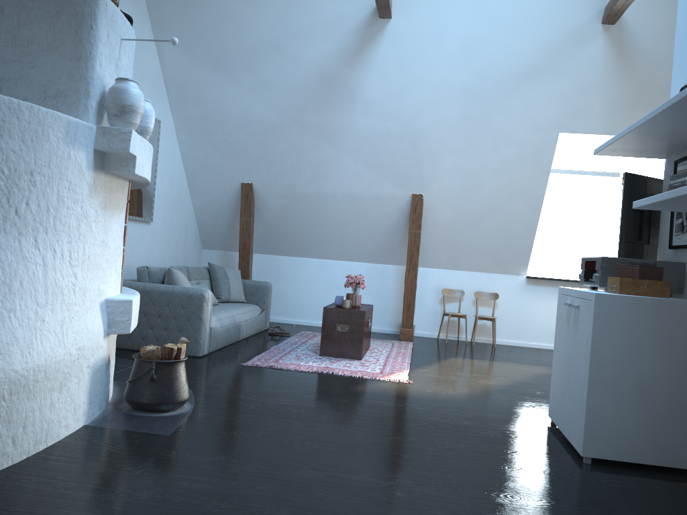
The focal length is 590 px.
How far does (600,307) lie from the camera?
3.19 metres

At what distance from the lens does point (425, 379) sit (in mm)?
5153

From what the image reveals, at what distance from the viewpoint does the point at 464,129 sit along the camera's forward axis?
679 cm

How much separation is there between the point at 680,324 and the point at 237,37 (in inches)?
207

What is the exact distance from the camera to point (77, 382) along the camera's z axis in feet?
9.99

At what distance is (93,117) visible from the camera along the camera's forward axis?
3192mm

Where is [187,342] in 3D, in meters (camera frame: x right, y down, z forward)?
(-0.97, 0.53, 3.69)

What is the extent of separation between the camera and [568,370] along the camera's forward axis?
3.61 metres

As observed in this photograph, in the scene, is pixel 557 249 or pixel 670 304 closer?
pixel 670 304

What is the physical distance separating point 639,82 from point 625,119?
1.38 feet

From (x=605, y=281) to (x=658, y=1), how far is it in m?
3.60

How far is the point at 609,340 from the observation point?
10.4ft

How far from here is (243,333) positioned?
6571 millimetres

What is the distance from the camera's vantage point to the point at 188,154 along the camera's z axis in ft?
25.0

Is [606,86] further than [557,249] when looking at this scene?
No

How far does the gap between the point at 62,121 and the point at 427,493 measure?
2.45 meters

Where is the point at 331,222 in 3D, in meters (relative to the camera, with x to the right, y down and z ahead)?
(-0.16, -0.46, 7.97)

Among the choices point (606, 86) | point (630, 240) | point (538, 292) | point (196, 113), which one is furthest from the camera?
point (538, 292)

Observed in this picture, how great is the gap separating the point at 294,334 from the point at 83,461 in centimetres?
471

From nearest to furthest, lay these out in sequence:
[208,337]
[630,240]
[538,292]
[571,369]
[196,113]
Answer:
[571,369] < [630,240] < [208,337] < [196,113] < [538,292]

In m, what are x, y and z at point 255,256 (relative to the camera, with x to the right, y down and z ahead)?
(-1.26, -0.01, 8.54)

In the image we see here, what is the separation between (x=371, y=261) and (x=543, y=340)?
2550 millimetres
